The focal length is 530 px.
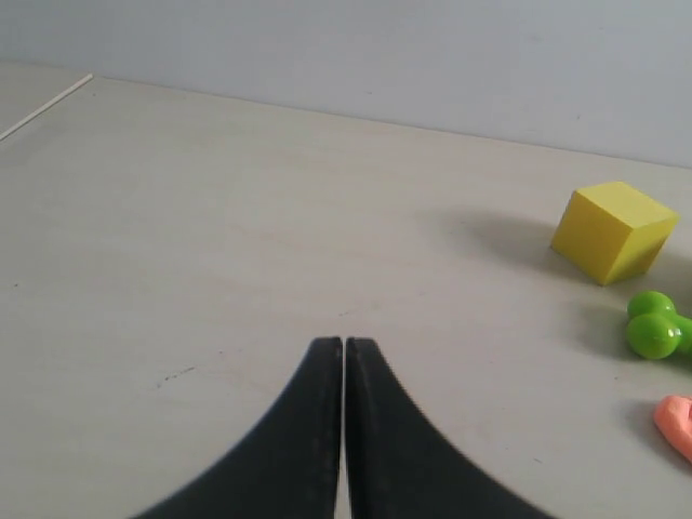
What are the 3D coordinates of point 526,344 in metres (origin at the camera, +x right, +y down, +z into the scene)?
(0.128, 0.077, 0.376)

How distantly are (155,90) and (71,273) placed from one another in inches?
13.59

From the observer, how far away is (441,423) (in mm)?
315

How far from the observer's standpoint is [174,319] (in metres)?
0.356

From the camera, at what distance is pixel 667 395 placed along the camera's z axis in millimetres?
355

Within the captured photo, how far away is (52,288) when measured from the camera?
0.366 m

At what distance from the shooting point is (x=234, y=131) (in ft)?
1.940

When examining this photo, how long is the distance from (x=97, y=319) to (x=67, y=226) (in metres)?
0.112

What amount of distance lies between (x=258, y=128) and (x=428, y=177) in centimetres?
20.2

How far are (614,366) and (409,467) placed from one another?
1.161ft

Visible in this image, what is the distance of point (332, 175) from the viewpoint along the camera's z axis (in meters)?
0.537

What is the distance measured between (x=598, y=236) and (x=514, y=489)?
0.230 meters

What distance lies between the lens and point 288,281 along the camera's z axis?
1.312 feet

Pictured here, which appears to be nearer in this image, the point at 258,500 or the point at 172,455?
the point at 258,500

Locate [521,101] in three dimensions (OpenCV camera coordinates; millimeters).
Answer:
(209, -158, 630)

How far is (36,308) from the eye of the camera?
0.349m

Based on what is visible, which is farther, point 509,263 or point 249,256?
point 509,263

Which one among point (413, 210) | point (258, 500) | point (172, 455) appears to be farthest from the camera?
point (413, 210)

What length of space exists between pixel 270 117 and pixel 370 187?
181mm

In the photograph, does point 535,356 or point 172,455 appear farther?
point 535,356

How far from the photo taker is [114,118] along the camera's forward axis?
581 millimetres

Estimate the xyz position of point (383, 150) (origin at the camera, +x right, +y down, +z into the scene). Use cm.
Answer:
(4.4, -9.5, 59.6)

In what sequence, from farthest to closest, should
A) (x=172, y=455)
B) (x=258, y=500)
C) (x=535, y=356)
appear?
1. (x=535, y=356)
2. (x=172, y=455)
3. (x=258, y=500)
